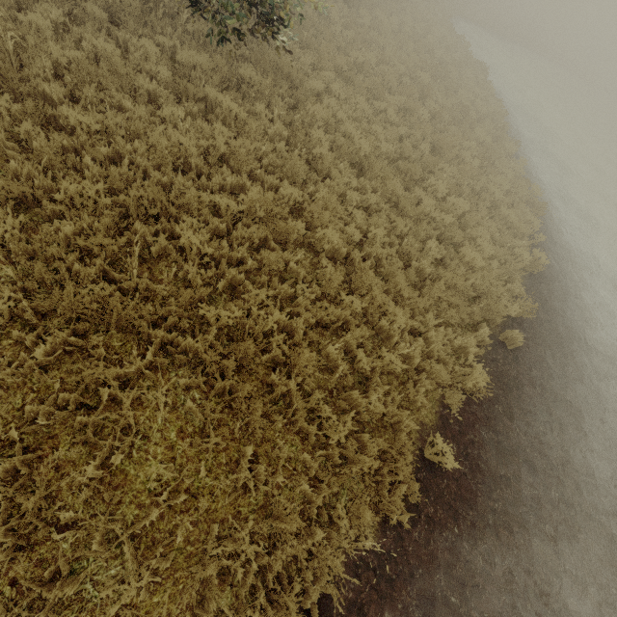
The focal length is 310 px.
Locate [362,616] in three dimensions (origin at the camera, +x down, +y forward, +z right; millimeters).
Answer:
(3801, 3807, 672)

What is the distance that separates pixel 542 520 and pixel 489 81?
22.4 m

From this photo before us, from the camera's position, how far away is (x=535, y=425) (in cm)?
679

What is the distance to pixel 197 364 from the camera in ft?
14.3

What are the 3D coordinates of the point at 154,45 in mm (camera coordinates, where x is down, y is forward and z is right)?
(-5835, 6852, -3415)

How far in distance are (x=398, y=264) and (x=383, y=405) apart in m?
3.02

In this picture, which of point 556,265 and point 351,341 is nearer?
point 351,341

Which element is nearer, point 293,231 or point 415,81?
point 293,231

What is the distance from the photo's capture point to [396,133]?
31.0ft

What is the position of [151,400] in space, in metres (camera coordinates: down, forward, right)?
(1.17, 3.92, -1.99)

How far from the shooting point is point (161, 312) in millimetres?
4309

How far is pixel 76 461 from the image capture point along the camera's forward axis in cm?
336

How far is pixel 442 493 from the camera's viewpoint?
505cm

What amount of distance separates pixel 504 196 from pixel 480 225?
4.01 m

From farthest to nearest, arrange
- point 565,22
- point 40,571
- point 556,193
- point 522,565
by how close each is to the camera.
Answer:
point 565,22 > point 556,193 > point 522,565 > point 40,571

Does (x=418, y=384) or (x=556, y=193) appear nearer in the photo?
(x=418, y=384)

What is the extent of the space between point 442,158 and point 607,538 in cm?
1075

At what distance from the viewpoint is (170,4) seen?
789 cm

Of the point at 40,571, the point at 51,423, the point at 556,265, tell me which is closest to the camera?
the point at 40,571

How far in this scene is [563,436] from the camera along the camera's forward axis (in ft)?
23.1

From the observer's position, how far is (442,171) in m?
9.95

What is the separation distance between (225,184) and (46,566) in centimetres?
577

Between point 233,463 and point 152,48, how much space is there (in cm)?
815
